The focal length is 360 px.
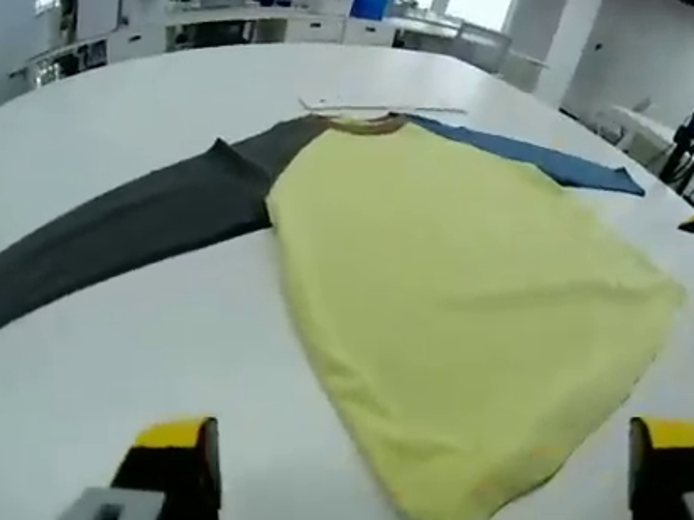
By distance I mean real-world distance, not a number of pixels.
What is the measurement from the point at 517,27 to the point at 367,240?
482.2 cm

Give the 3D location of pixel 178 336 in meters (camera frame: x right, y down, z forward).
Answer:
(-0.102, 0.043, 0.191)

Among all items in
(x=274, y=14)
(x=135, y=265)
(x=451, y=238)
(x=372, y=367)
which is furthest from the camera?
(x=274, y=14)

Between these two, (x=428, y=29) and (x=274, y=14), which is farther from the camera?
(x=428, y=29)

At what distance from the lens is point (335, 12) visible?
2.113 m

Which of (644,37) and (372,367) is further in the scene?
(644,37)

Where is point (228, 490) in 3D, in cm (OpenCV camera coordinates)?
(-6.0, 10.2, 13.2)

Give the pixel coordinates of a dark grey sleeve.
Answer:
(102,240)

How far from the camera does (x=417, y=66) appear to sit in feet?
2.808

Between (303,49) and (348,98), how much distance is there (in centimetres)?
45.1

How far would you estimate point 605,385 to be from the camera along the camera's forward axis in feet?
0.606

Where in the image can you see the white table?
(85, 367)

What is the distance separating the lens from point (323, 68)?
68.1 centimetres

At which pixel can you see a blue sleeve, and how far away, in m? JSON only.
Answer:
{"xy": [541, 156], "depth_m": 0.477}

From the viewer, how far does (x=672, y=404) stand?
0.553 feet

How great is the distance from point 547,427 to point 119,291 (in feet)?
0.934

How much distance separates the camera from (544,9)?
9.973ft

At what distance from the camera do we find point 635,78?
3147 mm

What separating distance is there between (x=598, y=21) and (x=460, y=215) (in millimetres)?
5666

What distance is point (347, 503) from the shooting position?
134 millimetres
